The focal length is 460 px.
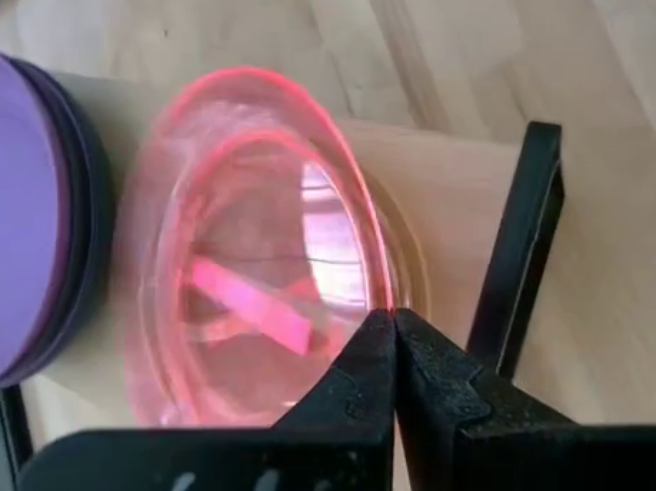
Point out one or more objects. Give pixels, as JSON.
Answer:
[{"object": "pink plate", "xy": [260, 261]}]

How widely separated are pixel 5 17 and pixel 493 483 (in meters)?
0.778

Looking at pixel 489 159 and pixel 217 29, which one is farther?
pixel 217 29

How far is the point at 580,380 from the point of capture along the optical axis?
301mm

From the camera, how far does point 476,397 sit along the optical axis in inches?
2.45

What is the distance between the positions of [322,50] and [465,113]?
14.1 centimetres

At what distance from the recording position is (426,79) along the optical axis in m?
0.360

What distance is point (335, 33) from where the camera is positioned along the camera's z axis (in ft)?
1.308

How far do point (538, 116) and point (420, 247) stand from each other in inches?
7.24

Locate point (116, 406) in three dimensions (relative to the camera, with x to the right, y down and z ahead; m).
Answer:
(-0.129, 0.098, 0.288)

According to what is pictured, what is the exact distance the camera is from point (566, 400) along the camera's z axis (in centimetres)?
30.4

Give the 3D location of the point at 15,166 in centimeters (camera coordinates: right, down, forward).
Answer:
(-18.9, -4.8, 29.1)

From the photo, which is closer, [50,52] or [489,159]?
[489,159]

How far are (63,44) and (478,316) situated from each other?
59.5 cm

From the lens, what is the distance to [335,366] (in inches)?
2.91

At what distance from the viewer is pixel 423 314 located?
0.663 ft

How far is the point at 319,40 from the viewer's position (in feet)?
1.329

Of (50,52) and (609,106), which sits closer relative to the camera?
(609,106)
